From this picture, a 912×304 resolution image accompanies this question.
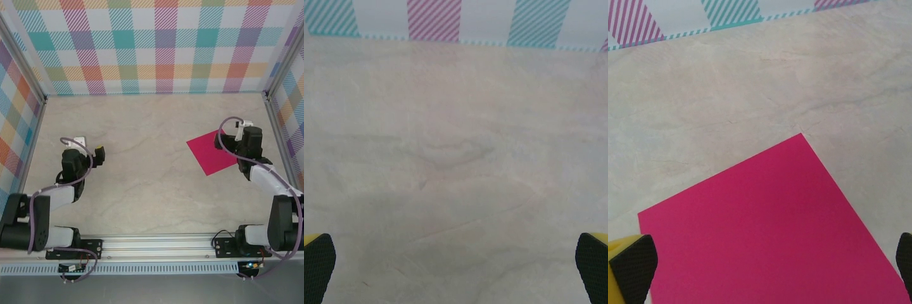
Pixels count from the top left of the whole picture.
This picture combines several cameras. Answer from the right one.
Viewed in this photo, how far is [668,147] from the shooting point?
0.30 meters

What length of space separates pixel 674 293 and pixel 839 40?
1.139 feet

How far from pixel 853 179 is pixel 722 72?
22.6 centimetres

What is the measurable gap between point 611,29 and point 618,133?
0.720ft

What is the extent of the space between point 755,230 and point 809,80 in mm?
191

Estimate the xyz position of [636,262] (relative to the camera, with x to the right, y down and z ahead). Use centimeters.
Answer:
(-4.0, 3.6, 8.3)

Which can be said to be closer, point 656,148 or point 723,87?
point 656,148

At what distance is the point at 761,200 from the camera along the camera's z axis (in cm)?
23.8

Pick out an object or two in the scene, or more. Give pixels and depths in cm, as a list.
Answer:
- sheet [769, 234]: 22.0 cm

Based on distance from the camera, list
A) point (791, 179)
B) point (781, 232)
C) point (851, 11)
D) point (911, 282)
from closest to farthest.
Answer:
1. point (911, 282)
2. point (781, 232)
3. point (791, 179)
4. point (851, 11)

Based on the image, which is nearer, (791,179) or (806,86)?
(791,179)

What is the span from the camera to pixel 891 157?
232 millimetres

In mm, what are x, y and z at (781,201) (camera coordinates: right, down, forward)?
(20, 47, 233)

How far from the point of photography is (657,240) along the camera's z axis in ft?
0.79

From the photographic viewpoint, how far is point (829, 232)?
209 mm

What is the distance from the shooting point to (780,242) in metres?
0.21

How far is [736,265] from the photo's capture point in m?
0.21

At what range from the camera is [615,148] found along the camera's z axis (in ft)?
1.03
